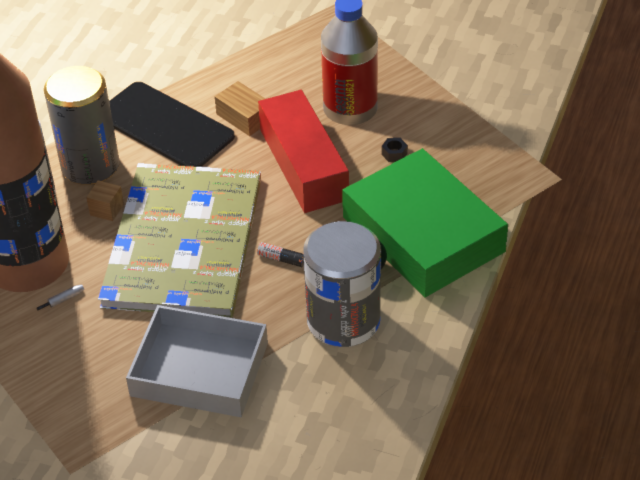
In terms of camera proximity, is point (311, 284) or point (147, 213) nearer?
point (311, 284)

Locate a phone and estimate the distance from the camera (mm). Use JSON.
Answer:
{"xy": [168, 125], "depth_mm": 1631}

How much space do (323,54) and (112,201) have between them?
0.940 ft

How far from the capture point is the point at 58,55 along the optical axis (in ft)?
5.701

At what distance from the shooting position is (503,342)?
2.219 metres

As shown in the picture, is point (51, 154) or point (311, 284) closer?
point (311, 284)

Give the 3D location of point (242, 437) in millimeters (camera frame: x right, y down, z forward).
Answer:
(-73, 186, 1339)

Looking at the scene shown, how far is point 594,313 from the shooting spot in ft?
7.395

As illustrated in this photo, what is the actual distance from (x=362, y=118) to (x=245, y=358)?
367mm

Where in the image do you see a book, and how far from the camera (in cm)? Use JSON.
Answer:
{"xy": [182, 240], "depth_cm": 149.7}

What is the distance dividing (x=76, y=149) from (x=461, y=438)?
2.723ft

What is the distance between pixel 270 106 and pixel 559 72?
1.172 feet

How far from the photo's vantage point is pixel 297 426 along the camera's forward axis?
1.346 m

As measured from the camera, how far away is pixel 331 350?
4.619 feet

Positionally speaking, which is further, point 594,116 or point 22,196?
point 594,116

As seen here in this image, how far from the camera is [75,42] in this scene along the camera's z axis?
1754mm

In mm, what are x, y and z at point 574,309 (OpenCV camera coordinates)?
(405, 110, 2261)

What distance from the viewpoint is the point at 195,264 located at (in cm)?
147.3

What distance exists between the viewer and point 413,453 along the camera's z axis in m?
1.321
